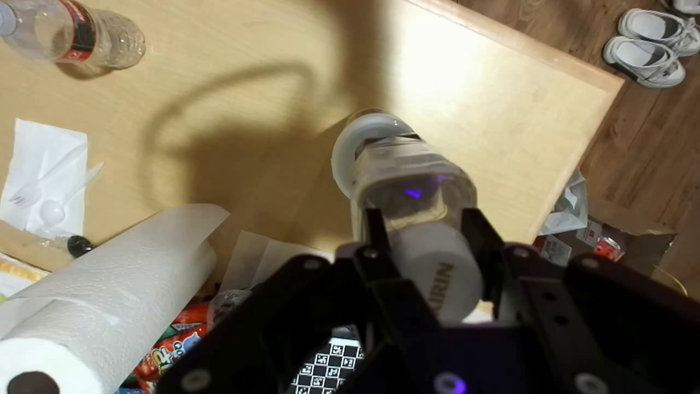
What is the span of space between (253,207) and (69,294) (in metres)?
0.28

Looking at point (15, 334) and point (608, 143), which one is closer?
point (15, 334)

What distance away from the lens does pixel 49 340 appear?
32.3 cm

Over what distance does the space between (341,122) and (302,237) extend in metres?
0.18

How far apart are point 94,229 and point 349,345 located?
1.358ft

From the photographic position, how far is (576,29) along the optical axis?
1.25 metres

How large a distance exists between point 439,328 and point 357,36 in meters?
0.50

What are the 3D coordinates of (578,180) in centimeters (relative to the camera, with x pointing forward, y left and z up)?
(108.0, -60.7, 4.8)

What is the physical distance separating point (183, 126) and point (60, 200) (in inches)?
8.50

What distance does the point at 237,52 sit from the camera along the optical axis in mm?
533

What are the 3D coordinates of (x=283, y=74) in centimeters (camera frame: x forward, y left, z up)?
(54.0, 9.3, 16.7)

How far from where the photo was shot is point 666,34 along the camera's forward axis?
122.0cm

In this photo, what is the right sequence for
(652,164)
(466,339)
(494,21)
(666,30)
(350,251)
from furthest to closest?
(652,164) > (666,30) > (494,21) > (350,251) > (466,339)

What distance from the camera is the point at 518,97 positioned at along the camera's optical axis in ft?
1.79

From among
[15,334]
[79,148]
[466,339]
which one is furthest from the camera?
[79,148]

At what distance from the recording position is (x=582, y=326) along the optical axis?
0.290 feet

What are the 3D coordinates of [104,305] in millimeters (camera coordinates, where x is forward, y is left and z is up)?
(325, 201, -86)

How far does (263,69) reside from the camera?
1.766ft

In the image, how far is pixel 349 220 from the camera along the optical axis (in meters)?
0.59

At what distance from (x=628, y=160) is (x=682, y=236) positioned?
1.234 ft

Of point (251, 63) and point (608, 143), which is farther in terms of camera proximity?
point (608, 143)

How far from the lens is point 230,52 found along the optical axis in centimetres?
53.3

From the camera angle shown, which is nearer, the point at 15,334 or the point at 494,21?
the point at 15,334
